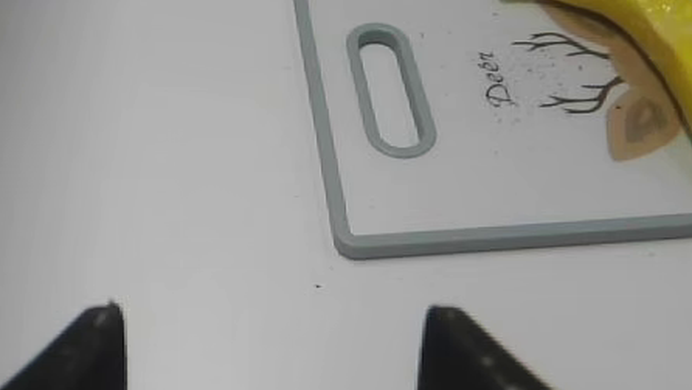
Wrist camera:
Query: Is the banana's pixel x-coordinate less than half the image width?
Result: No
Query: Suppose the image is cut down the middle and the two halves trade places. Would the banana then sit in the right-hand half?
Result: No
